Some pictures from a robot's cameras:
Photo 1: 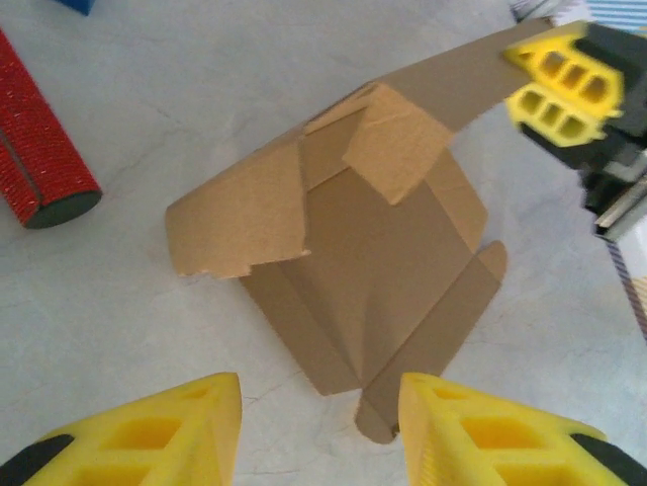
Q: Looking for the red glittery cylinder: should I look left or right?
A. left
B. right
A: A
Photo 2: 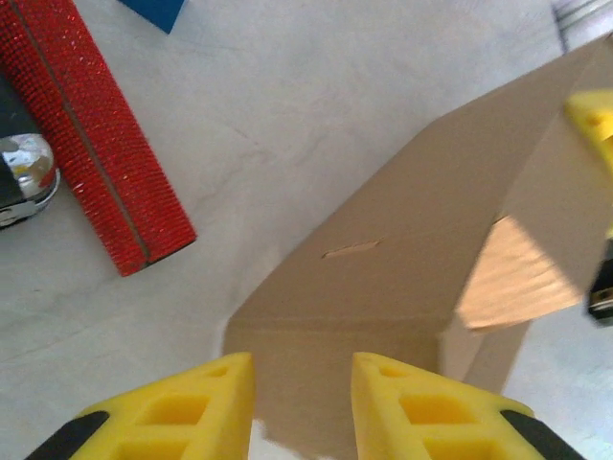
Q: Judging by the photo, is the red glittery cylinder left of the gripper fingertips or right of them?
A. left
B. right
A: A
